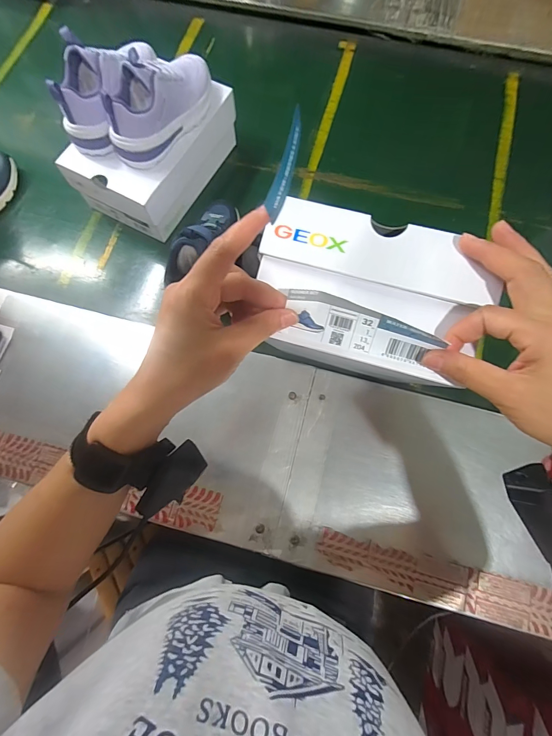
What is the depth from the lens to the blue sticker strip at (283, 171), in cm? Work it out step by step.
Opposite edges: (298, 105), (271, 223)
Actual size across the view ≈ 8.0 cm
Size in the image = √((298 - 271)² + (223 - 105)²) = 121 px
Focal length ≈ 350 px
Depth = focal length × actual size / size in the image = 350 × 8.0 / 121 = 23.1 cm
